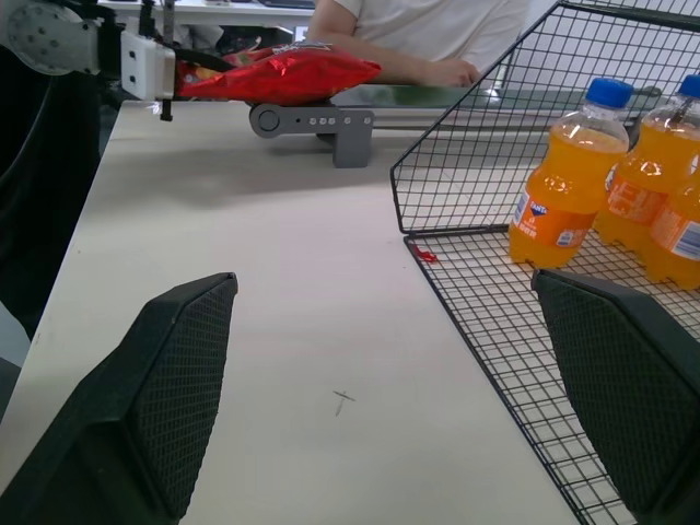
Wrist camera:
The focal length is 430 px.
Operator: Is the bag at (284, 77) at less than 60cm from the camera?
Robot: yes
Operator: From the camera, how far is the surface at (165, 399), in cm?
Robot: around 6.5cm
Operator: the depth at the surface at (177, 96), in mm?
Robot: around 409mm
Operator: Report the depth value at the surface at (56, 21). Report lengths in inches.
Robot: around 14.5in
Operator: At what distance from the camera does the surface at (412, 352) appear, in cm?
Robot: around 29.3cm
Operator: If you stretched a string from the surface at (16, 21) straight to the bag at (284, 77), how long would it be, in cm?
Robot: around 23.1cm
